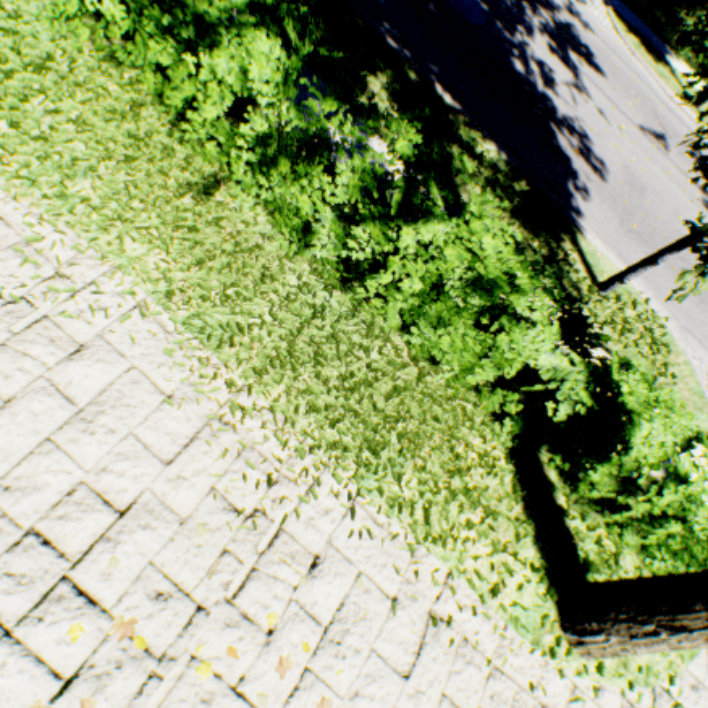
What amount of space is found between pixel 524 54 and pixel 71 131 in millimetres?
9441

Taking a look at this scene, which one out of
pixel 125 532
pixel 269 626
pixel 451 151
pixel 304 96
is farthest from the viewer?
pixel 451 151

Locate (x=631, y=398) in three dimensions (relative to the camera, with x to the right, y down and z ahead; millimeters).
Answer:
(2800, 420, 5340)

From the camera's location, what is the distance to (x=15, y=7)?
16.1ft

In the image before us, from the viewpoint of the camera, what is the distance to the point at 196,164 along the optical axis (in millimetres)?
5215

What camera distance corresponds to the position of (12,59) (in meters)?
4.62

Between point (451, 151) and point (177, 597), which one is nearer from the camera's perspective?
point (177, 597)

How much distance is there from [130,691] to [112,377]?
210 centimetres

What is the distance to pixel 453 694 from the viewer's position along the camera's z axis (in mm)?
4482

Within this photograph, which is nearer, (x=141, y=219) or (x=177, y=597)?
(x=177, y=597)

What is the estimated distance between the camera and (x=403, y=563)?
469 cm

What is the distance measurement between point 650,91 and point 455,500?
1350 centimetres

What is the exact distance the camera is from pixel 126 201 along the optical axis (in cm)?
465

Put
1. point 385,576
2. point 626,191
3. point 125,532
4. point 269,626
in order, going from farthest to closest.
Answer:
point 626,191 > point 385,576 > point 269,626 > point 125,532

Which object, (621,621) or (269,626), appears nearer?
(269,626)

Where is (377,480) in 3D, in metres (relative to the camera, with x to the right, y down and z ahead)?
(0.21, 1.12, 4.79)

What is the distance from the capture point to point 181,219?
486 cm

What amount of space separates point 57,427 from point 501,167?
703 centimetres

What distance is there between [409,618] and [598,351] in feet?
14.9

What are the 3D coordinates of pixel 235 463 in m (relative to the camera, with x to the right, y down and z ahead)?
(-0.97, 0.87, 4.30)

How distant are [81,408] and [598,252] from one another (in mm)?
7719

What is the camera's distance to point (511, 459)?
5760 millimetres

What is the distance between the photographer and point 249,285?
4.98 meters
